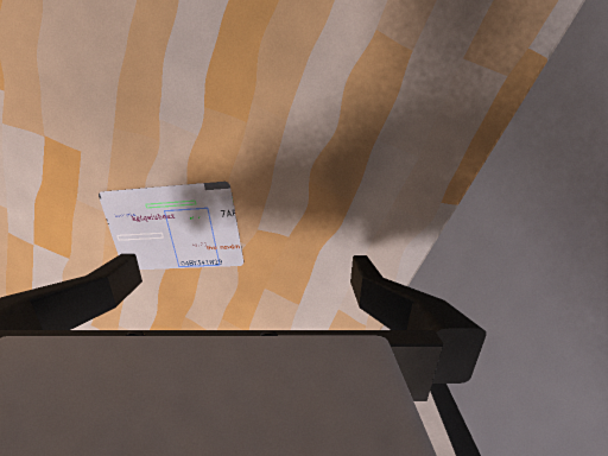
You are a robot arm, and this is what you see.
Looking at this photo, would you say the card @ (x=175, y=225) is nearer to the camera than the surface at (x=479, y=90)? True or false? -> False
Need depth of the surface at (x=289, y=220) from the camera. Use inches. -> 6.0 inches
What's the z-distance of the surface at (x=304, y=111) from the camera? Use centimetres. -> 13.2 centimetres
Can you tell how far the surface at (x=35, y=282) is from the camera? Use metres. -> 0.187 metres
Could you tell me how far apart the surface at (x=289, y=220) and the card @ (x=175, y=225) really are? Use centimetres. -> 7.2 centimetres
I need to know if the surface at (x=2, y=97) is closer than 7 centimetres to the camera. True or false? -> False
